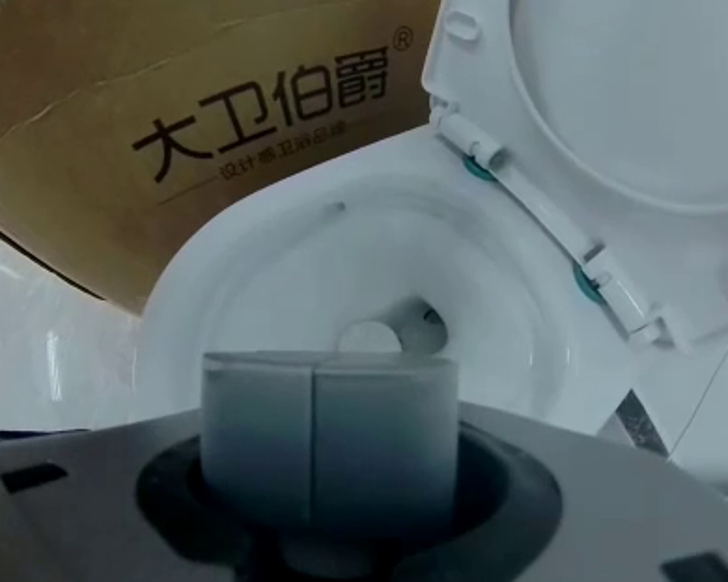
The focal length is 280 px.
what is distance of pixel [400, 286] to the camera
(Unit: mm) 401 millimetres
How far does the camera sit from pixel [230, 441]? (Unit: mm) 72 millimetres
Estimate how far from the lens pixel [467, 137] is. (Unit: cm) 25.2 centimetres
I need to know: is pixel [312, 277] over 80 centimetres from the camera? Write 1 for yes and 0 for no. 0
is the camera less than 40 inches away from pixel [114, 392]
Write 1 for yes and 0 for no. 1
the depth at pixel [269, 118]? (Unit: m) 0.298 metres
